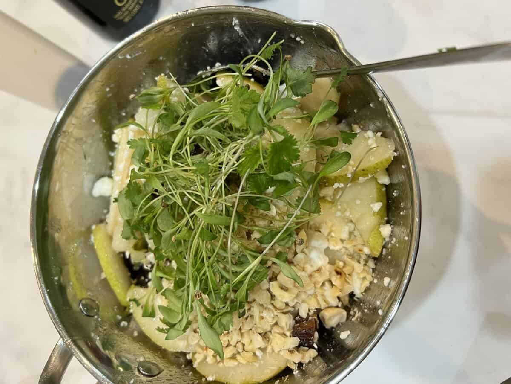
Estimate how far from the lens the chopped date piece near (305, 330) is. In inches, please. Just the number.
10.9
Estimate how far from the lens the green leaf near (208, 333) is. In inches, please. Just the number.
9.8
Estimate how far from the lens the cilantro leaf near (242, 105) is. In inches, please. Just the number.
9.6
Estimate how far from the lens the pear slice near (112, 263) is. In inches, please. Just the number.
11.8
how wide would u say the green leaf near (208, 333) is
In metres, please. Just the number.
0.007
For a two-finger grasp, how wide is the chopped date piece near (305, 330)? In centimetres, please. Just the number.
1.4
